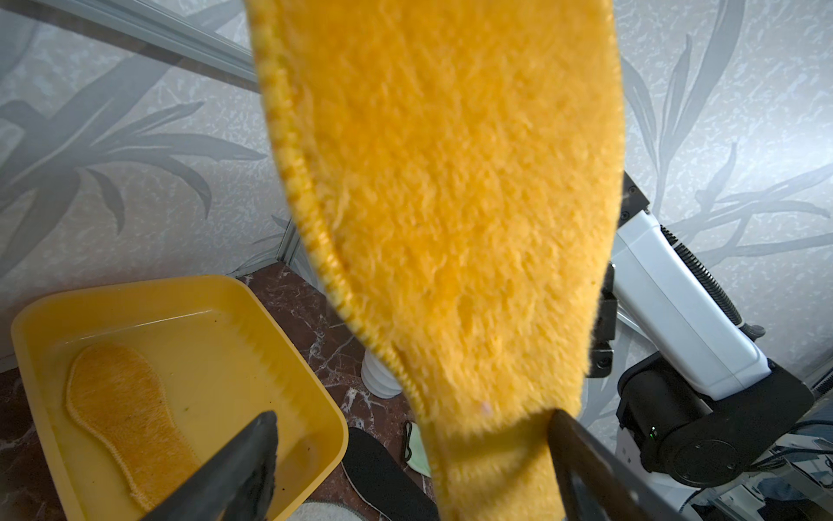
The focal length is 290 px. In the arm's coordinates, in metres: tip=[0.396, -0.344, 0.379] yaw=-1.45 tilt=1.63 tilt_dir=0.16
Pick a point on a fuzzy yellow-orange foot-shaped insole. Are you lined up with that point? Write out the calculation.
Fuzzy yellow-orange foot-shaped insole: pixel (117, 402)
Going straight down, the gripper lands at: (415, 423)
Error right in the image ≈ -0.217 m
Error up in the image ≈ 0.188 m
Image right, in the arm's axes = (cos(yaw), sin(yaw)) = (cos(-1.45), sin(-1.45)) = (0.121, -0.993)
Image up, in the arm's axes = (-sin(yaw), cos(yaw)) = (0.993, 0.121)
Move = error right × image right + error up × image up = -0.217 × (0.121, -0.993) + 0.188 × (0.993, 0.121) = (0.160, 0.238) m
Goal = tip + move = (0.396, -0.344) + (0.160, 0.238) = (0.556, -0.106) m
Distance to move = √(0.160² + 0.238²) = 0.287 m
Lined up (within 0.02 m)? 0.287 ≥ 0.02, so no
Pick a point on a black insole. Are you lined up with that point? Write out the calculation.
Black insole: pixel (383, 483)
Going straight down, the gripper lands at: (415, 423)
Error right in the image ≈ 0.139 m, after correcting for the viewing angle (in raw pixels, the point is left of the landing spot)
Error up in the image ≈ 0.215 m, after correcting for the viewing angle (in raw pixels, the point is below the landing spot)
Image right, in the arm's axes = (cos(yaw), sin(yaw)) = (cos(-1.45), sin(-1.45)) = (0.121, -0.993)
Image up, in the arm's axes = (-sin(yaw), cos(yaw)) = (0.993, 0.121)
Move = error right × image right + error up × image up = 0.139 × (0.121, -0.993) + 0.215 × (0.993, 0.121) = (0.230, -0.112) m
Goal = tip + move = (0.396, -0.344) + (0.230, -0.112) = (0.626, -0.456) m
Distance to move = √(0.230² + (-0.112)²) = 0.256 m
Lined up (within 0.02 m)? 0.256 ≥ 0.02, so no
